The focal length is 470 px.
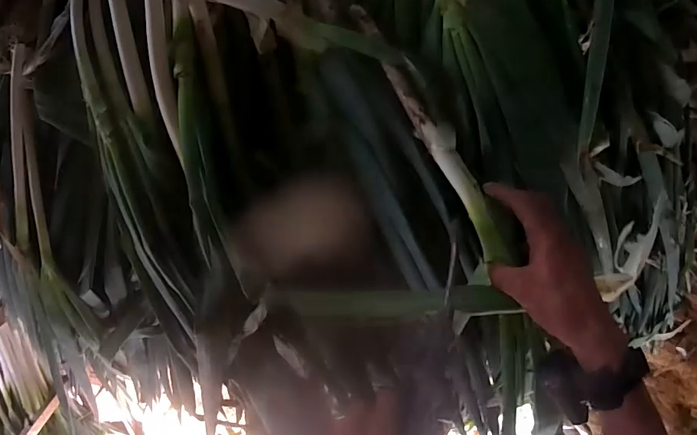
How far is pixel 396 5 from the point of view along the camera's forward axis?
51.1 cm

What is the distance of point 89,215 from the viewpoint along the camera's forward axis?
550 millimetres

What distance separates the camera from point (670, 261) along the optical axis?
59.2cm

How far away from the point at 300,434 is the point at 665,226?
582 mm

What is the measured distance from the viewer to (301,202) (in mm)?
522

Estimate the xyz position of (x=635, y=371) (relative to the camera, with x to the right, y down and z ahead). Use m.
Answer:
(0.229, 0.115, 0.307)

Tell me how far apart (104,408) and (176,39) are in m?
1.307

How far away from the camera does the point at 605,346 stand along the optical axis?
32.2cm

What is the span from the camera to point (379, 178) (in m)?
0.510

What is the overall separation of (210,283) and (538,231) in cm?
34.8

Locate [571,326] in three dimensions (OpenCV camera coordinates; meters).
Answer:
(0.183, 0.084, 0.346)

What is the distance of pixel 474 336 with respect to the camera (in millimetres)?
522

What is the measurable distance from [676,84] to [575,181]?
0.843 ft

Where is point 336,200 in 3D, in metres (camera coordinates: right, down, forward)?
(-0.013, -0.019, 0.523)

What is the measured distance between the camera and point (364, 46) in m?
0.488

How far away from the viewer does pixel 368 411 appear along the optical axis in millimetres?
360
